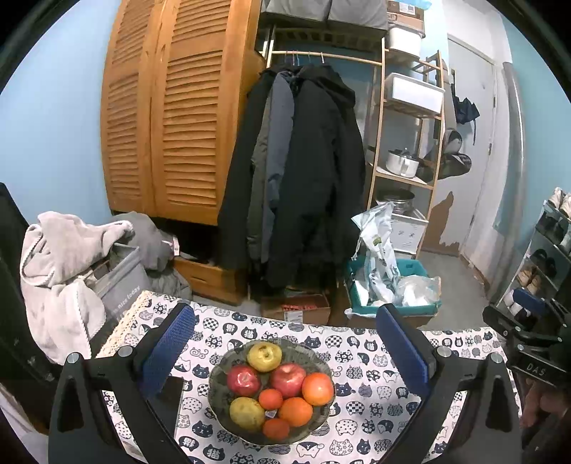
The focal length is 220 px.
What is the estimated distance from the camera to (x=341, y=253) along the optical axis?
739 mm

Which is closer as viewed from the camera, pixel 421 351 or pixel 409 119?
pixel 421 351

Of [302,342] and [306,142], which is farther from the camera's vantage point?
[306,142]

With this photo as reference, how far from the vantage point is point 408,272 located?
33.13 inches

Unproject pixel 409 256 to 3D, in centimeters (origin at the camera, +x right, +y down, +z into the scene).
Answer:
(56.7, 7.2, 87.8)

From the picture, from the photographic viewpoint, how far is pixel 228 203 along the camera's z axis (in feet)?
2.289

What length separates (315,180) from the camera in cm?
61.5

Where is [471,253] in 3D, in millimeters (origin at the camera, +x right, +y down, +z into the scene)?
(1738, 113, 1474)

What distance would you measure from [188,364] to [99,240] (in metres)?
0.466

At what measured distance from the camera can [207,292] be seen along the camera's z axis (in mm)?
1005

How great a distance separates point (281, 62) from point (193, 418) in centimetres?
119.2

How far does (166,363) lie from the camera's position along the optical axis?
0.248ft

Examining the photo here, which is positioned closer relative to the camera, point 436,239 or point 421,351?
point 421,351

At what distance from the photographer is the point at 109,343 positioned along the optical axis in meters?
0.365

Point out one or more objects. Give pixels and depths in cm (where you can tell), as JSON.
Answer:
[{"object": "wooden shelf", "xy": [410, 181], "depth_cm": 77.3}, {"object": "cat-print tablecloth", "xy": [368, 360], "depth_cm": 43.6}, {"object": "dark glass bowl", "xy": [217, 393]}]

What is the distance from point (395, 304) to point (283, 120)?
705 mm

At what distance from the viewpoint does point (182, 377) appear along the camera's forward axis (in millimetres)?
376

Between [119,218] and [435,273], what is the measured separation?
203.3 centimetres
